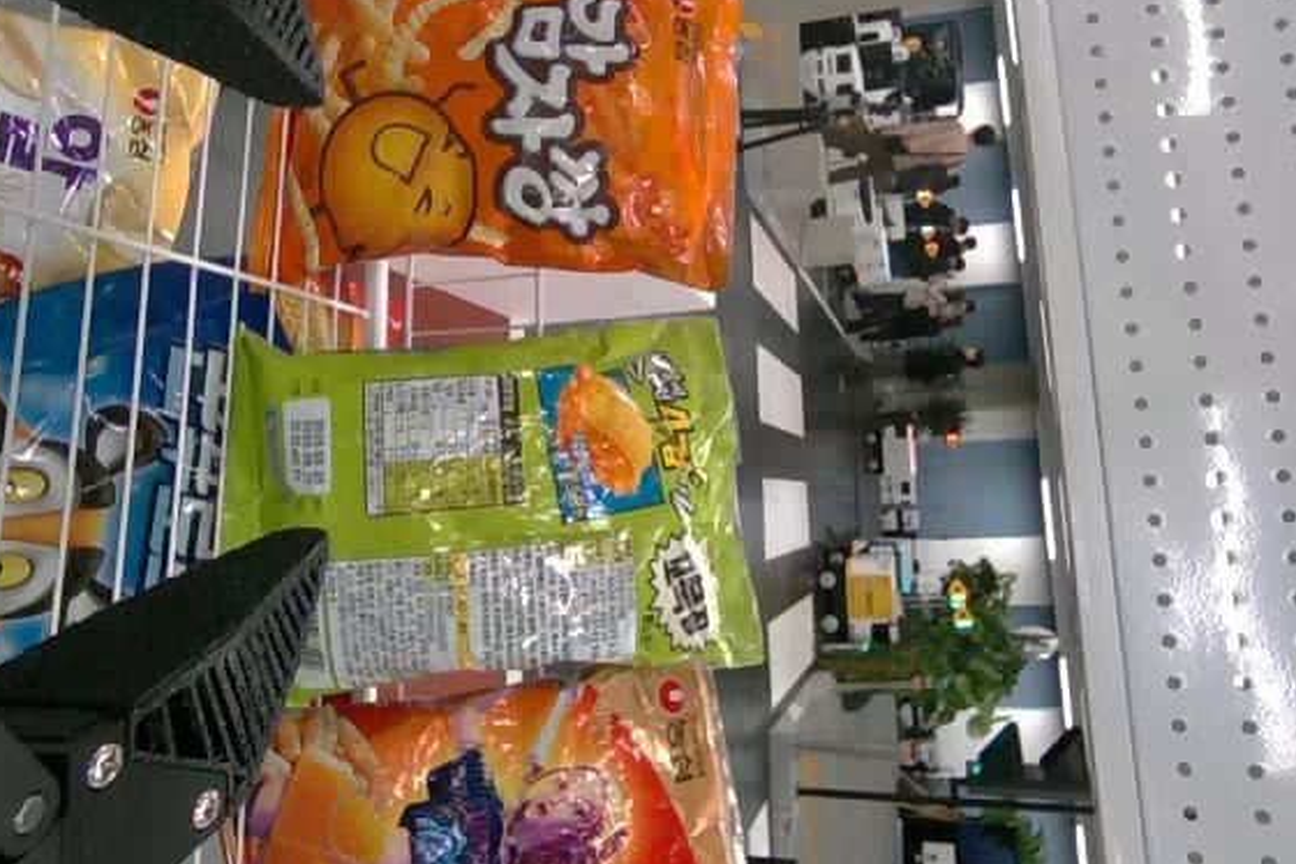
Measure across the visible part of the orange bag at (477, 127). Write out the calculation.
Real size ≈ 21.7 cm
Endpoints: (273, 124), (735, 131)
Size in the image = √((735 - 273)² + (131 - 124)²) = 462 px
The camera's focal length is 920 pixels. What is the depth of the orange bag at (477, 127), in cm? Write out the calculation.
Distance from the camera = focal length · real size / size in the image = 920 · 21.7 / 462 = 43.2 cm
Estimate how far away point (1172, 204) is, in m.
0.389
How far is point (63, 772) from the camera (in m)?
0.094
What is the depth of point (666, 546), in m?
0.404
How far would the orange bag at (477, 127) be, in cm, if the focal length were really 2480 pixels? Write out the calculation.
Distance from the camera = focal length · real size / size in the image = 2480 · 21.7 / 462 = 116.5 cm
